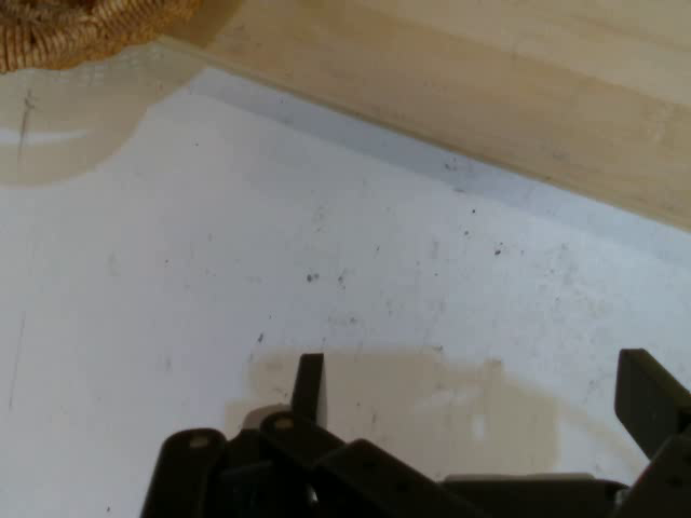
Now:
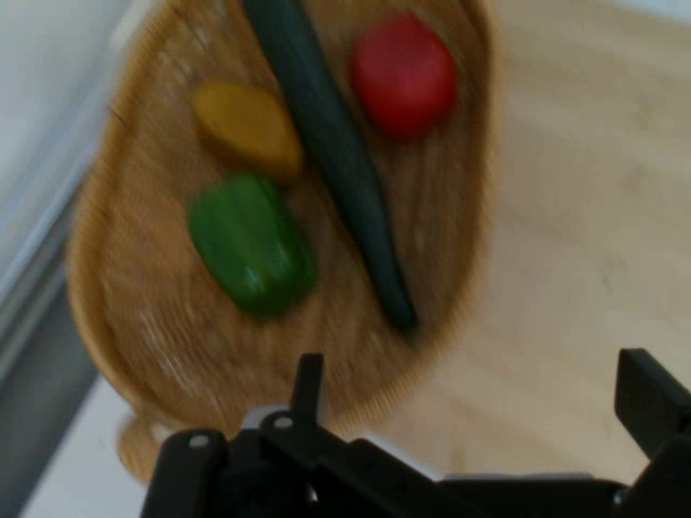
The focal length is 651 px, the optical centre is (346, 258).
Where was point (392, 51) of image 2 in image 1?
out of view
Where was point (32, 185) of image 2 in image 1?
out of view
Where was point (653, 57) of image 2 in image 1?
out of view
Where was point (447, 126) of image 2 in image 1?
out of view
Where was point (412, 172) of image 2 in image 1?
out of view
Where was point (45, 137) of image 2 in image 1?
out of view
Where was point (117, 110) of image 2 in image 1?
out of view
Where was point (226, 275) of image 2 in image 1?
out of view
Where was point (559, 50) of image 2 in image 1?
out of view
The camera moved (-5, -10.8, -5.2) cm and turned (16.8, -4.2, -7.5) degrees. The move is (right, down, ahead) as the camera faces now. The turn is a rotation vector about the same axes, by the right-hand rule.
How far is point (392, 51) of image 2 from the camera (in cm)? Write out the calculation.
Match in image 1: out of view, so can't triangulate
Depth ≈ 43.9 cm
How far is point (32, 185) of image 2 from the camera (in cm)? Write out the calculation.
Match in image 1: out of view, so can't triangulate
Depth ≈ 58.8 cm
